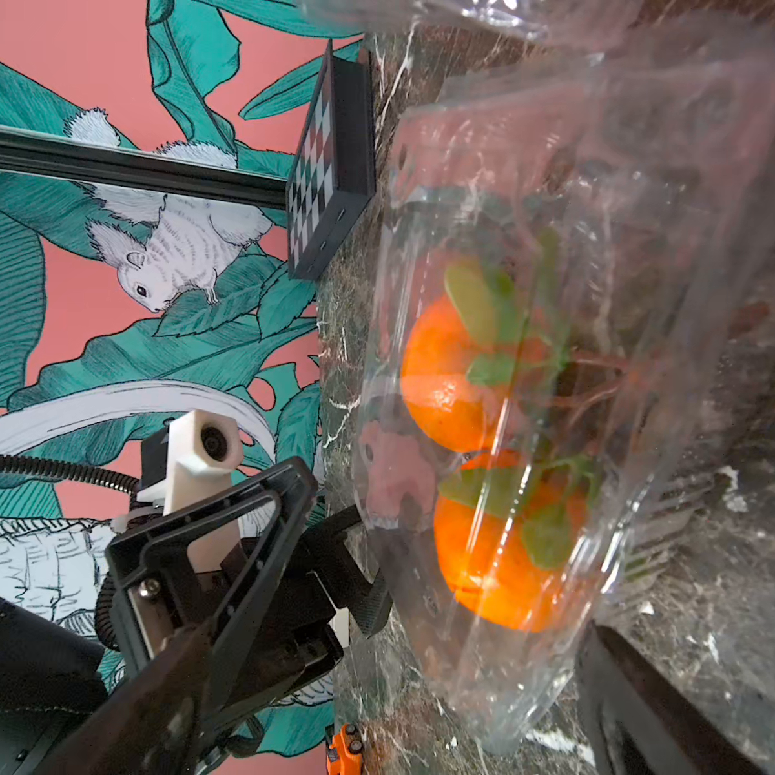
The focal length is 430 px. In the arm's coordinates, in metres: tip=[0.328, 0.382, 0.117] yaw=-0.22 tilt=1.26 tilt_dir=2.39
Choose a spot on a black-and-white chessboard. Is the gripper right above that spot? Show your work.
Black-and-white chessboard: at (330, 186)
Going straight down, the gripper lands at: (710, 588)
Gap right in the picture ≈ -0.286 m
Gap up in the picture ≈ 0.240 m
Picture right, in the arm's axes = (cos(yaw), sin(yaw)) = (cos(-0.22), sin(-0.22)) = (0.976, -0.218)
Picture up, in the arm's axes = (-sin(yaw), cos(yaw)) = (0.218, 0.976)
Move = gap right · picture right + gap up · picture up = -0.286 · (0.976, -0.218) + 0.240 · (0.218, 0.976) = (-0.227, 0.297) m
Goal = tip + move = (0.328, 0.382) + (-0.227, 0.297) = (0.101, 0.679) m
Length of the move = √((-0.227)² + 0.297²) = 0.374 m
Lined up (within 0.02 m)? 0.374 ≥ 0.02, so no
